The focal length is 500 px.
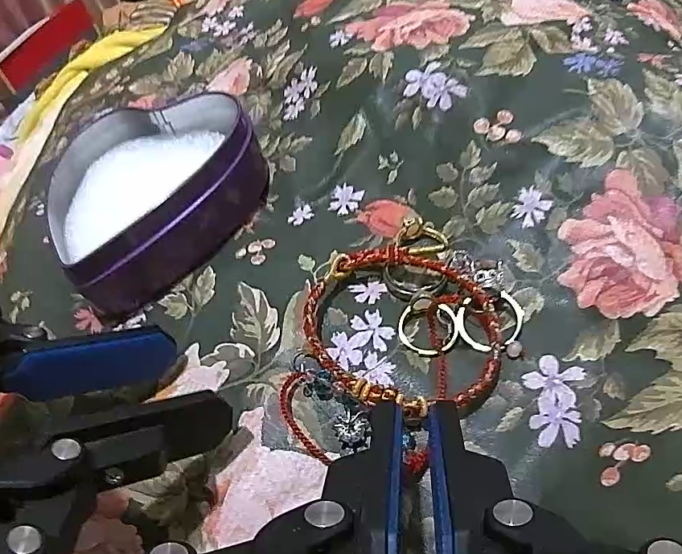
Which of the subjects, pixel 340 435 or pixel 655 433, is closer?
pixel 655 433

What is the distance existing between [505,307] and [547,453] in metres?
0.052

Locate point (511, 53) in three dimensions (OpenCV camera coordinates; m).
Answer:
(0.074, -0.102, 0.198)

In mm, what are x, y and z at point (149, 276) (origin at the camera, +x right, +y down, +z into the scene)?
(-74, -1, 183)

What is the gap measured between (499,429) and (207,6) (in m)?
0.390

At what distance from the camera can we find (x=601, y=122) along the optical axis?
166 millimetres

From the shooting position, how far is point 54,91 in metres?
0.466

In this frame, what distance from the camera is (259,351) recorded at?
6.41 inches

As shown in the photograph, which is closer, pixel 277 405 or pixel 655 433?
pixel 655 433

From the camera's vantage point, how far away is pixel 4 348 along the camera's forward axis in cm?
12.8

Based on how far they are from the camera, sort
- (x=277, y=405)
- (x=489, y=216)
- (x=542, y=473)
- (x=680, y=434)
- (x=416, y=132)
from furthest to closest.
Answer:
(x=416, y=132)
(x=489, y=216)
(x=277, y=405)
(x=542, y=473)
(x=680, y=434)

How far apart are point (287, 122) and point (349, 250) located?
0.292ft

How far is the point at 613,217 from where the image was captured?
0.513 feet

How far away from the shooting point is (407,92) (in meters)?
0.201

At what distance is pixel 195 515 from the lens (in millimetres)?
132

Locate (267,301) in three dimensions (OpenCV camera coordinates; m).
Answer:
(-0.026, 0.008, 0.174)

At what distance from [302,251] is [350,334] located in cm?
4.3

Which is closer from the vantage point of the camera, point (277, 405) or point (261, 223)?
point (277, 405)

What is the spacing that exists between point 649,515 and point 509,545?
0.048 meters

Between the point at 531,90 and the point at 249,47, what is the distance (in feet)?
0.601

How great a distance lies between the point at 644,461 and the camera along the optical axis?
102 millimetres

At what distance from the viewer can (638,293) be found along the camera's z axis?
140mm

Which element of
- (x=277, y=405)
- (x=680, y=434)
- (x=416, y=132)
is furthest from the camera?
(x=416, y=132)
